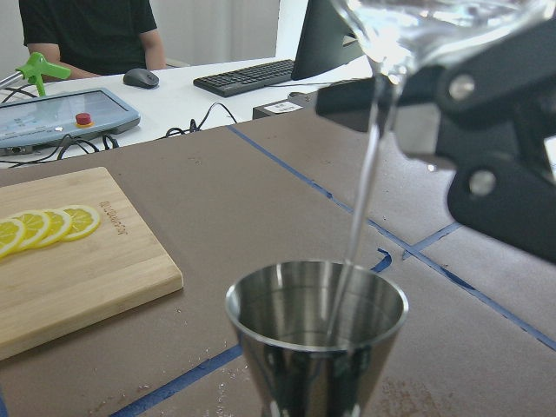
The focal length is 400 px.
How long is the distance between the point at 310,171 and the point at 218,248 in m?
0.219

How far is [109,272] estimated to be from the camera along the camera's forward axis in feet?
1.197

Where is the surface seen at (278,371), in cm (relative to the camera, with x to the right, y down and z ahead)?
(0.0, 4.6, 11.6)

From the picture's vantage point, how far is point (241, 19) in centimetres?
233.1

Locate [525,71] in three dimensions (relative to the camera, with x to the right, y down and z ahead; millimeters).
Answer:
(61, -34, 99)

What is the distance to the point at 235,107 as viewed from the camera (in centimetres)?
106.8

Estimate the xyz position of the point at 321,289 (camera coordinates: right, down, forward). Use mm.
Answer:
(16, 29, 150)

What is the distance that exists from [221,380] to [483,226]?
0.251m

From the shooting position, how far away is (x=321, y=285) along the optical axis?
0.150 metres

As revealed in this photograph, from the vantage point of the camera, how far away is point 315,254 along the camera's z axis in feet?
1.434

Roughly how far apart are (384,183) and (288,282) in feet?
1.518

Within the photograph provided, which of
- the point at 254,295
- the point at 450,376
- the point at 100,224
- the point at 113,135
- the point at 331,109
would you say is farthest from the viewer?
the point at 113,135

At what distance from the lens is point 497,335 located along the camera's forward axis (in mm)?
362

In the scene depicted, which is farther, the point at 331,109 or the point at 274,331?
the point at 331,109

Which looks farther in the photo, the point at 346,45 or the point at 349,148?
the point at 346,45

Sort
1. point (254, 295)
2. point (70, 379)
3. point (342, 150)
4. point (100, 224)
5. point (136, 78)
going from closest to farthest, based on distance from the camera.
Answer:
point (254, 295), point (70, 379), point (100, 224), point (342, 150), point (136, 78)

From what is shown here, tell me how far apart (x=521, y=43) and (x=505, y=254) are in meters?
0.425

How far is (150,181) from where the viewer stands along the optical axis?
534 millimetres

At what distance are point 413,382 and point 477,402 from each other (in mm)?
48

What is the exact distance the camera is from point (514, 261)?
0.453m

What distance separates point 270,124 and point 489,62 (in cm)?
63.7

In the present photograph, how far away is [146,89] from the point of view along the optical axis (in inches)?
44.63

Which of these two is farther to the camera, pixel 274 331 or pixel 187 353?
pixel 187 353
